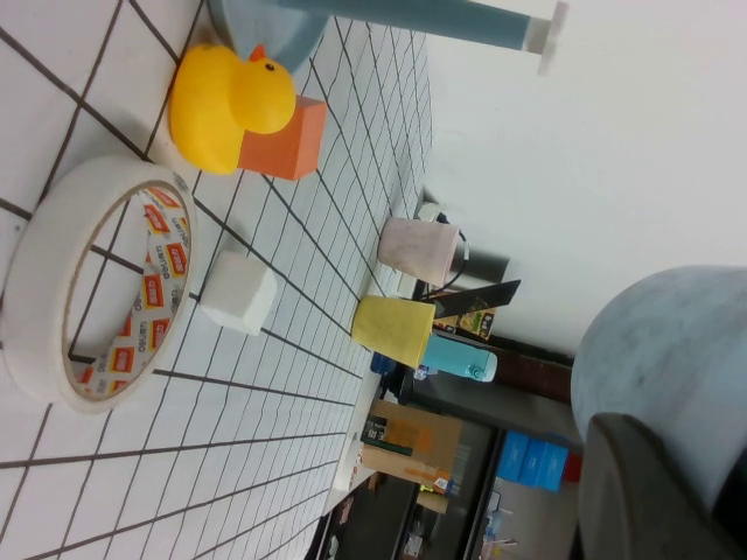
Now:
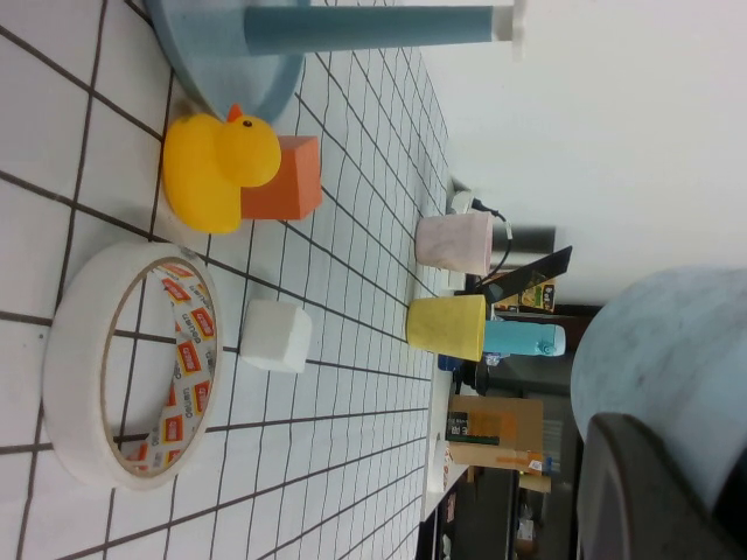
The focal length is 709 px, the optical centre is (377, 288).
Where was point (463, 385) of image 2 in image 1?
[388, 392]
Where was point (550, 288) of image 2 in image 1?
[489, 317]
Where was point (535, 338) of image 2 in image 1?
[467, 361]
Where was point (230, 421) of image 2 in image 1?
[174, 368]
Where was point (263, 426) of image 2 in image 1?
[203, 381]
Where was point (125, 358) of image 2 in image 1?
[92, 275]
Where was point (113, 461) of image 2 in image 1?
[62, 374]
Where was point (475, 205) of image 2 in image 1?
[440, 219]
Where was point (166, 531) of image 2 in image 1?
[89, 463]
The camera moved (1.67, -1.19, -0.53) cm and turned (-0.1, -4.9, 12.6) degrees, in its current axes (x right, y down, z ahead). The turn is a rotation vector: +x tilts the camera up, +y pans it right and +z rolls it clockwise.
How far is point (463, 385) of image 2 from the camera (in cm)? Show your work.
Same point in image 1: (388, 392)
Lens distortion: small
With the camera's turn undone = (388, 392) rotated by (0.1, 4.9, -12.6) degrees = (471, 380)
Shift in x = 471 - 463 = 8 px, too small to triangulate
Estimated depth ≈ 156.6 cm
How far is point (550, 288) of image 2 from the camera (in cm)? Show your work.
Same point in image 1: (489, 317)
Lens distortion: small
With the camera's turn undone = (489, 317) rotated by (0.1, 4.9, -12.6) degrees = (555, 284)
Shift in x = 555 - 550 = 5 px, too small to triangulate
Estimated depth ≈ 206.8 cm
